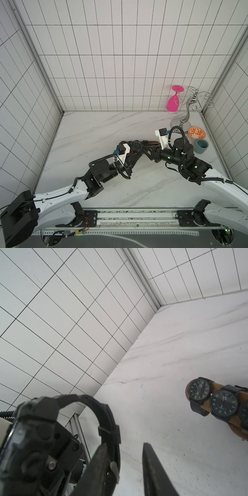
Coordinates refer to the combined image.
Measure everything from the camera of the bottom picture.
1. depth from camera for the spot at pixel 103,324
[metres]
About 0.681 m.
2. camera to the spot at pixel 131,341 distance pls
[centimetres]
About 77.0 cm.
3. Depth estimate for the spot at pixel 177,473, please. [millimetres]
About 292 mm.
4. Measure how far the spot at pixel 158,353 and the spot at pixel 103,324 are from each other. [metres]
About 0.304 m.
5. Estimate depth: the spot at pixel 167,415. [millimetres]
About 382 mm.
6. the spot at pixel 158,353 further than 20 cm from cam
Yep.
